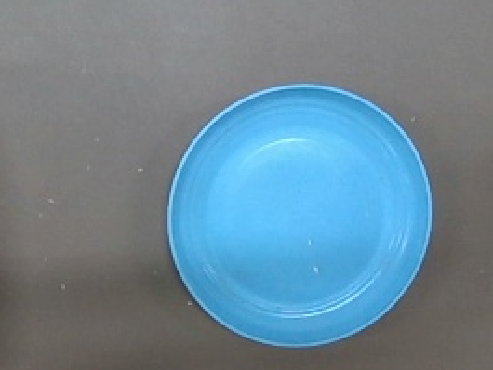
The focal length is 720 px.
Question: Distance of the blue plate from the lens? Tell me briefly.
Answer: The camera is 55.4 cm from the blue plate.

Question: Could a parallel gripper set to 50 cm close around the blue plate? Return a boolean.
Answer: True

